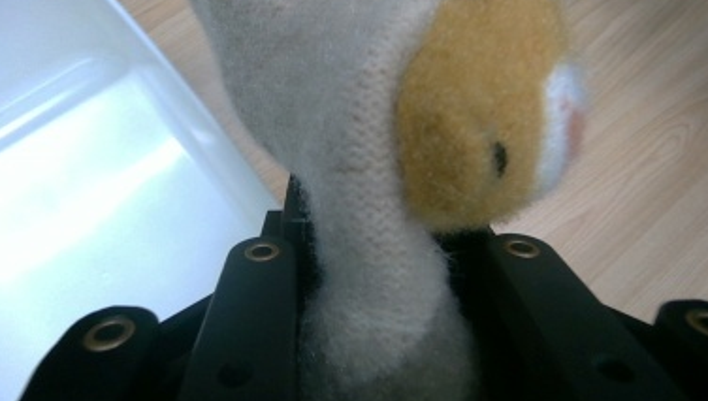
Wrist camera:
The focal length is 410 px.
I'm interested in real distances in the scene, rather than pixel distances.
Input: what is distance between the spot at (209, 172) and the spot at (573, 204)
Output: approximately 25.7 centimeters
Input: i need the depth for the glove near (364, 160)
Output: approximately 6.7 centimeters
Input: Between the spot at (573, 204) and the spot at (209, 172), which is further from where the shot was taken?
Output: the spot at (573, 204)
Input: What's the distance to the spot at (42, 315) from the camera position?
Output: approximately 22.9 centimeters
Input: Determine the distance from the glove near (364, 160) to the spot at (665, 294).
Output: approximately 33.1 centimeters
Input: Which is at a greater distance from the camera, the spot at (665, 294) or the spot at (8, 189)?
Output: the spot at (665, 294)
